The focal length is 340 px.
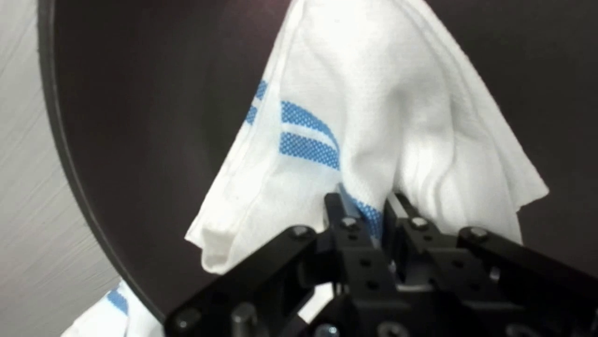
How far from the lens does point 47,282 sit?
1.161 feet

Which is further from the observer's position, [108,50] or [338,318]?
[108,50]

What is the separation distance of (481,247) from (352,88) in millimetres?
78

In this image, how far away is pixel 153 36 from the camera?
0.535 ft

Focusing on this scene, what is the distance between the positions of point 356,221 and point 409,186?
4.4cm

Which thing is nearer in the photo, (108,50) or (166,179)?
(108,50)

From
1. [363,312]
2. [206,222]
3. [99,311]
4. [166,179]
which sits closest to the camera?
[363,312]

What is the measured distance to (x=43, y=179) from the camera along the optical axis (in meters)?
0.274

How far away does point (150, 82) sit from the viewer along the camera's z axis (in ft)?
0.586

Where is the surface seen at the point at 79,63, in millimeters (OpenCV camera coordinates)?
(-95, -46, 148)

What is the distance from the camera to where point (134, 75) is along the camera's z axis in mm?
171

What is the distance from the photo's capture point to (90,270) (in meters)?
0.319

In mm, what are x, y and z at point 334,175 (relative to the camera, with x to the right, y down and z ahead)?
(17, 3, 169)

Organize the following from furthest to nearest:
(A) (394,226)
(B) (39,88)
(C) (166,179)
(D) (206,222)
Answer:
(B) (39,88) > (C) (166,179) > (D) (206,222) > (A) (394,226)

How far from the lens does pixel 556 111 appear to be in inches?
5.64

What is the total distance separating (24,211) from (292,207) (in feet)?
0.885

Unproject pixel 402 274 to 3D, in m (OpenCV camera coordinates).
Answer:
(0.038, 0.039, 0.127)

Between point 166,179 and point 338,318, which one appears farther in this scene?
point 166,179

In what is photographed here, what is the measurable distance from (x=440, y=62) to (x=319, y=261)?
9.5cm

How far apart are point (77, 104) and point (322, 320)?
145 millimetres

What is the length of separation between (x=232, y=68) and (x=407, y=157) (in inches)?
3.86

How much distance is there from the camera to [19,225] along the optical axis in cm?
31.5

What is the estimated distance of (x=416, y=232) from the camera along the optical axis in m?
0.123
